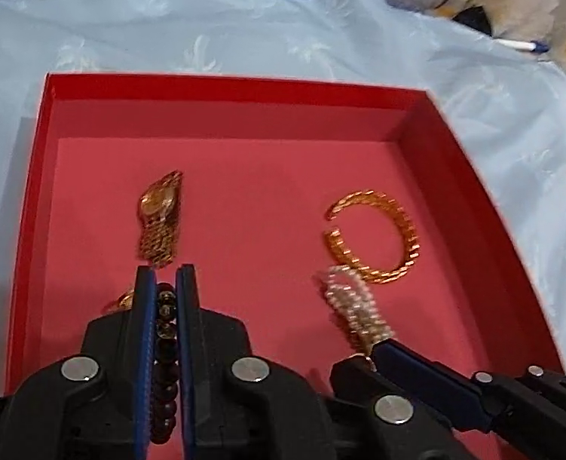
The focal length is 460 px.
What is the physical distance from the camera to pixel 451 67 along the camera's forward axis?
0.369 m

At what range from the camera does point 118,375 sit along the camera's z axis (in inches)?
2.97

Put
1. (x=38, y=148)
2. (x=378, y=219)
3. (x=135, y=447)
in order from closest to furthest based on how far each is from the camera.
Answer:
1. (x=135, y=447)
2. (x=38, y=148)
3. (x=378, y=219)

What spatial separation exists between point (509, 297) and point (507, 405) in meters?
0.100

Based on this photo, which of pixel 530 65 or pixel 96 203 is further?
pixel 530 65

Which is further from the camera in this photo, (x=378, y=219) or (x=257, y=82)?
(x=378, y=219)

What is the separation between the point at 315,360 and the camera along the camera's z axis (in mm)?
220

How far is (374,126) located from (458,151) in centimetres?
6.4

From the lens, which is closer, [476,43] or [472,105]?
[472,105]

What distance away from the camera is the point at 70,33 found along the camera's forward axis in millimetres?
278

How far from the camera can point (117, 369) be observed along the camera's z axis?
7.7 centimetres

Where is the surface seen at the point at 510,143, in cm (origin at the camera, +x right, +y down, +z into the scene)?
(19.4, -6.2, 35.1)

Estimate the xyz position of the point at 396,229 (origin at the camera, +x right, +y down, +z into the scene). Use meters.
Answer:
(0.071, 0.001, 0.281)

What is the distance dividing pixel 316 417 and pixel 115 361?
37 millimetres

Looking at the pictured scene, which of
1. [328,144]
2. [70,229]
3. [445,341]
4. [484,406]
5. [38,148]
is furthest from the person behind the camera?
[328,144]

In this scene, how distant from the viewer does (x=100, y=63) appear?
0.883 feet

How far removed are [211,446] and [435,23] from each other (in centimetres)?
45.2

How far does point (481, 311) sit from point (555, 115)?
0.251 metres

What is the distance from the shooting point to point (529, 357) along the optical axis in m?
0.218

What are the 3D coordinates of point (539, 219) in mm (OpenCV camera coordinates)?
(204, 0, 325)

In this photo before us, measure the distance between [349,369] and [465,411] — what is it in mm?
48

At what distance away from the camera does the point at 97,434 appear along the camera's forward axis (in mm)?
64

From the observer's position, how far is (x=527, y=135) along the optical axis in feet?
1.189
